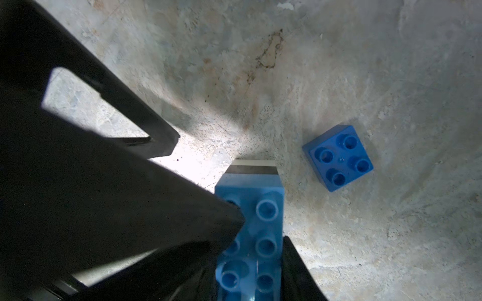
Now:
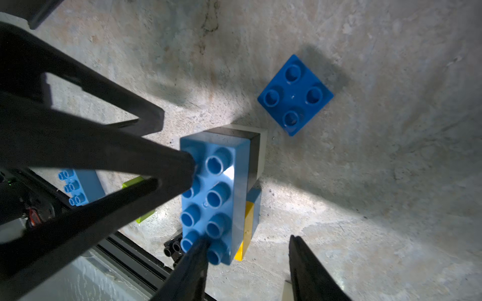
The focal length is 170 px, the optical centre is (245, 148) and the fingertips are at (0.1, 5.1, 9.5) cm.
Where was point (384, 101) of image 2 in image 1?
[393, 176]
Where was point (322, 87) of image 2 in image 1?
[369, 160]
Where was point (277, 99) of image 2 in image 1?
[331, 159]
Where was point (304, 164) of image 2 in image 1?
[322, 212]
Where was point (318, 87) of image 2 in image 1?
[367, 160]
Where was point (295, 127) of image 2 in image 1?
[339, 186]
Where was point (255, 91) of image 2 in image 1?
[295, 137]
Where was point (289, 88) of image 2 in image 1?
[342, 152]
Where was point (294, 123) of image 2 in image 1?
[341, 183]
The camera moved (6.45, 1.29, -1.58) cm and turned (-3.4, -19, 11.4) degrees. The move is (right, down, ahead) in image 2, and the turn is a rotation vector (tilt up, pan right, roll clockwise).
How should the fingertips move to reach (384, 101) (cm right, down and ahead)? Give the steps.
Same point in image 1: (393, 176)
Lens distortion: small
Corrected for the turn = (393, 176) rotated by (3.4, 19, -11.4) degrees = (542, 125)
Disparity in x = 542 − 384 = 158 px
Pixels from centre = 542 − 245 = 297 px
Depth = (focal length × move right − pixels from centre × move ahead) ÷ disparity = (170 × 6.45 − 297 × (-1.58)) ÷ 158 = (1096.5 − (-469.26)) ÷ 158 = 1565.76 ÷ 158 = 9.9 cm
Right of the camera ≈ 8.1 cm
Down from the camera ≈ -2.6 cm
Offset = (right, down, depth) − fingertips = (8.1, -2.6, 9.9) − (0.1, 5.1, 9.5) = (8.0, -7.7, 0.4) cm
Is that point where the fingertips would close? no
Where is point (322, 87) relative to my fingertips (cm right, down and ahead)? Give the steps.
Same point in image 1: (369, 160)
Lens distortion: small
Corrected for the turn = (369, 160) rotated by (3.4, 19, -11.4) degrees = (488, 110)
Disparity in x = 488 − 322 = 166 px
Pixels from centre = 488 − 245 = 243 px
Depth = (focal length × move right − pixels from centre × move ahead) ÷ disparity = (170 × 6.45 − 243 × (-1.58)) ÷ 166 = (1096.5 − (-383.94)) ÷ 166 = 1480.44 ÷ 166 = 8.9 cm
Right of the camera ≈ 4.1 cm
Down from the camera ≈ -3.0 cm
Offset = (right, down, depth) − fingertips = (4.1, -3.0, 8.9) − (0.1, 5.1, 9.5) = (4.0, -8.1, -0.6) cm
Is that point where the fingertips would close? no
